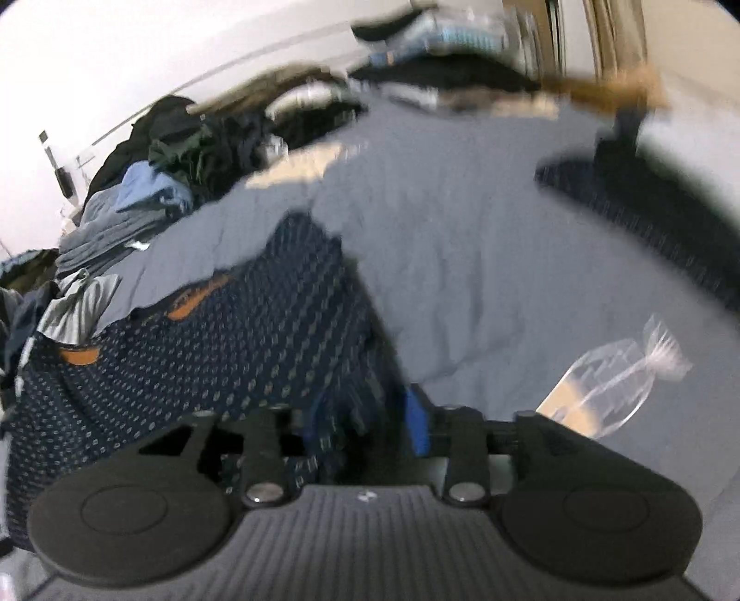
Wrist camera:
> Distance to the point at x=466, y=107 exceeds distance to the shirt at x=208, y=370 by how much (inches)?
16.8
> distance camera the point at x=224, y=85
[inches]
47.3
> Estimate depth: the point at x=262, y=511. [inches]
2.0
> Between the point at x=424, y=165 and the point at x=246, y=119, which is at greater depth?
point at x=246, y=119
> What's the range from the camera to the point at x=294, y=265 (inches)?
12.1
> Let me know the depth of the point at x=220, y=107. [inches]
39.9
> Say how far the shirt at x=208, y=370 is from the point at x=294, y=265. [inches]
4.8
